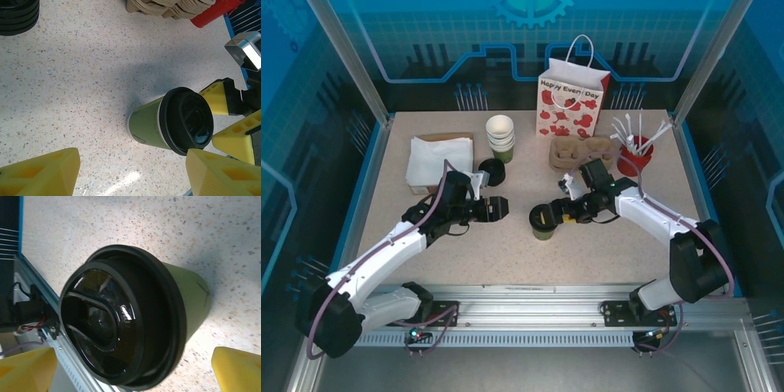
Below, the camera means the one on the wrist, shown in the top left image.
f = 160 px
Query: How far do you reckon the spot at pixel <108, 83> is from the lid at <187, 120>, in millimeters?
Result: 148 mm
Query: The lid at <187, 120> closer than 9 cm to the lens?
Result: no
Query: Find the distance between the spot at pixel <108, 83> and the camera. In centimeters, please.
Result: 27.9 cm
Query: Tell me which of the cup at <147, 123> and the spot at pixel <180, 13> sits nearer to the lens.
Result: the cup at <147, 123>
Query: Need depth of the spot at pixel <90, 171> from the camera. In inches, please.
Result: 9.2 in
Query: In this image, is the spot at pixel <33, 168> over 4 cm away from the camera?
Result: yes
